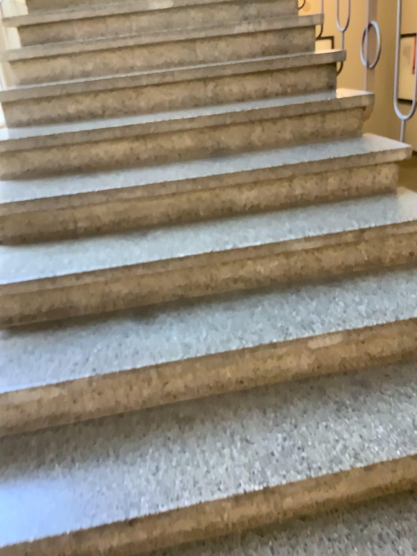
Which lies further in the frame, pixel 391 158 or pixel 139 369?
pixel 391 158

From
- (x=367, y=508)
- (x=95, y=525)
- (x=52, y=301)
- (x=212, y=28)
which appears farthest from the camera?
(x=212, y=28)

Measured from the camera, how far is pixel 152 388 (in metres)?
1.30

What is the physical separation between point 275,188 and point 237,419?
0.87m

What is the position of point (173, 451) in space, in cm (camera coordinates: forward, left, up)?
(116, 8, -44)

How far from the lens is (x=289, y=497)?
1.08 m

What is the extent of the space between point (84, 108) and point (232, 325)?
1.31 meters

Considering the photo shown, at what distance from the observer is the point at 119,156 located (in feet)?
6.27

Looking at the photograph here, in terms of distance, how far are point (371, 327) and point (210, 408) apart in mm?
499

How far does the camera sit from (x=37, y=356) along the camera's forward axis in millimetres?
1318

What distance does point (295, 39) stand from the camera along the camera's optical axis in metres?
2.30

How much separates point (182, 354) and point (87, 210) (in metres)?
0.70

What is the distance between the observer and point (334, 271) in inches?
61.9

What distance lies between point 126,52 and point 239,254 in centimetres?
141

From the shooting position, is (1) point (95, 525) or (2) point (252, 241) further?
(2) point (252, 241)

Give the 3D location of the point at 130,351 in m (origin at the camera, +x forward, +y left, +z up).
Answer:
(1.28, 0.21, -0.22)

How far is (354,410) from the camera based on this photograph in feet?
4.01

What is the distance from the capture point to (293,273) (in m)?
1.56

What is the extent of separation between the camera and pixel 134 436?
123 cm

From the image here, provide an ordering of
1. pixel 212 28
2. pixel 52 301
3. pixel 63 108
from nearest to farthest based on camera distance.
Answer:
pixel 52 301
pixel 63 108
pixel 212 28

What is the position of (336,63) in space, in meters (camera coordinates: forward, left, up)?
(2.12, -0.58, 0.94)

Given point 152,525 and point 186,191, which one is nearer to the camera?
point 152,525

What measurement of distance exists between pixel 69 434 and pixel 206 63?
1.81 metres
